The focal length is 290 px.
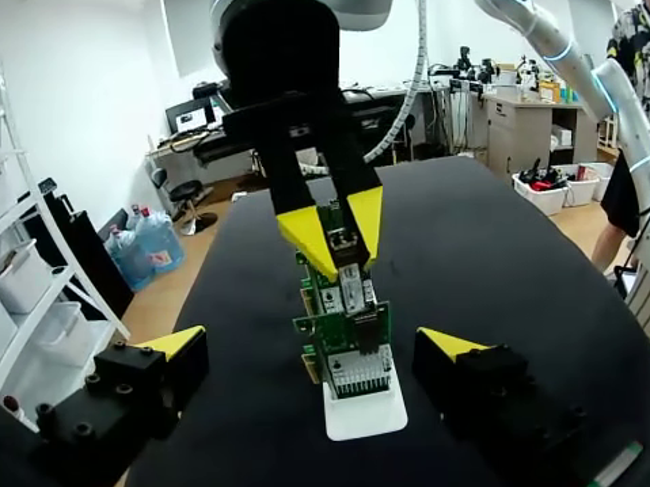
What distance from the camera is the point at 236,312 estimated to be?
0.406 metres

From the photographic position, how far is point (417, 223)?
1.681ft

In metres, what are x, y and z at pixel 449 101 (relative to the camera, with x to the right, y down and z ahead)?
(1.200, -1.319, 2.270)

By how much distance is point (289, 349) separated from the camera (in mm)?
340

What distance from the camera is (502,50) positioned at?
7.021ft

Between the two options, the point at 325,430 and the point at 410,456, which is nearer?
the point at 410,456

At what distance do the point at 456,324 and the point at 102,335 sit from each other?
1.670 meters

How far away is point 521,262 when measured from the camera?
0.370 metres

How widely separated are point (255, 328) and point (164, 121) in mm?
3193

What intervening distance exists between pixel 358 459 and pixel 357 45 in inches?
121.51

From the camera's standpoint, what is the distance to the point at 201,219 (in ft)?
7.820

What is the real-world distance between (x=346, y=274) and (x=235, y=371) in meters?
0.246

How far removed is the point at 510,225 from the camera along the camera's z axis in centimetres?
44.6

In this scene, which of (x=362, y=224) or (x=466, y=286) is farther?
(x=466, y=286)

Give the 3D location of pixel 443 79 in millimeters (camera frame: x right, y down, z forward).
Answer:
(1115, -1489, 2157)

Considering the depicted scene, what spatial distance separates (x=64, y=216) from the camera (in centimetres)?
120.7

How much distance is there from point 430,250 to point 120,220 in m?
2.307

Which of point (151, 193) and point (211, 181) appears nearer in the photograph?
point (151, 193)

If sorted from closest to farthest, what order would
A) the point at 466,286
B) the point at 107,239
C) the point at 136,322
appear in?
the point at 466,286, the point at 136,322, the point at 107,239

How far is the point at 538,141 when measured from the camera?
60.55 inches

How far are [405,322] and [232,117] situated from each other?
0.300 metres

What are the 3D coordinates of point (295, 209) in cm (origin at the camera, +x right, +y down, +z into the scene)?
(-1.7, -1.9, 15.8)

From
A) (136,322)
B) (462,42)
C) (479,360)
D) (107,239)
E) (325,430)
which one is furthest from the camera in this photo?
(462,42)
